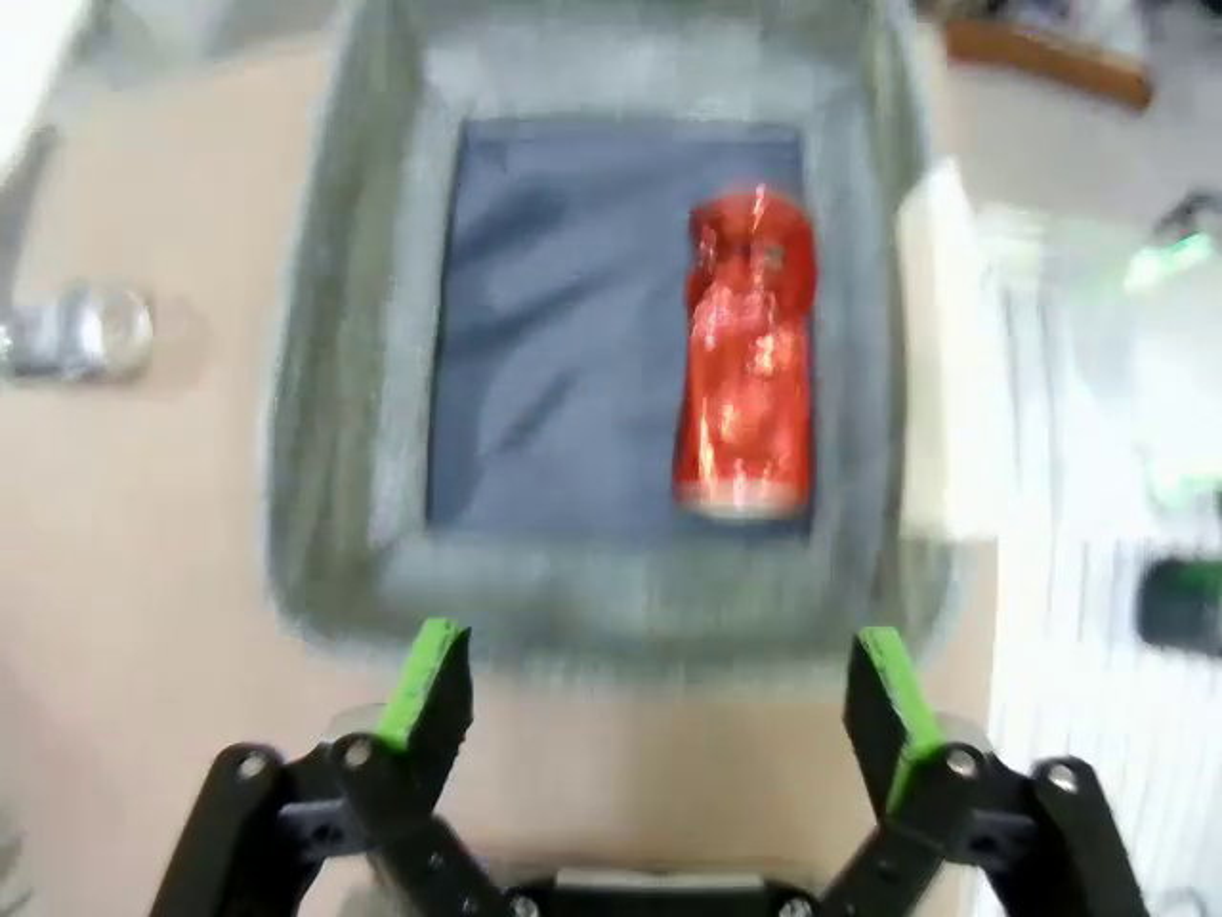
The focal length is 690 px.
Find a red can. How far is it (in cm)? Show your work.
Location: (745, 425)
Opposite edges: (687, 348), (809, 356)
Size in pixels = √((809 - 687)² + (356 - 348)²) = 122 px
True size ≈ 4.4 cm
Distance = focal length × true size / size in pixels = 690 × 4.4 / 122 = 24.9 cm
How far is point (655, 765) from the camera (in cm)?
28.0
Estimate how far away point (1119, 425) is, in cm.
37.9
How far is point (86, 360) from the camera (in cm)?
28.6
